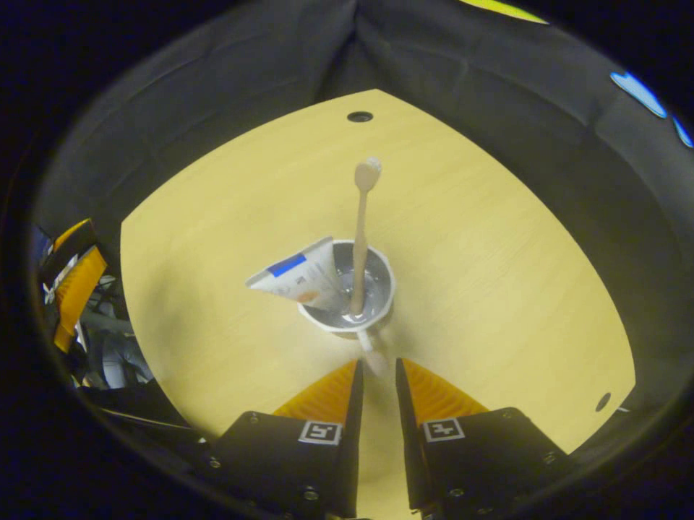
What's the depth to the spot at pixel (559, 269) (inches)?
9.9 inches, roughly.

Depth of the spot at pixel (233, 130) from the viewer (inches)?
Around 26.3 inches.

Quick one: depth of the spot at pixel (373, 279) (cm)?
It's roughly 26.0 centimetres from the lens.

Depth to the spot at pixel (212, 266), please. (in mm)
Roughly 304 millimetres.

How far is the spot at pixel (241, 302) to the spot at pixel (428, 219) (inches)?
Estimated: 11.1 inches.

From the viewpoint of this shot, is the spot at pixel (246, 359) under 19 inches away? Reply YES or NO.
YES.

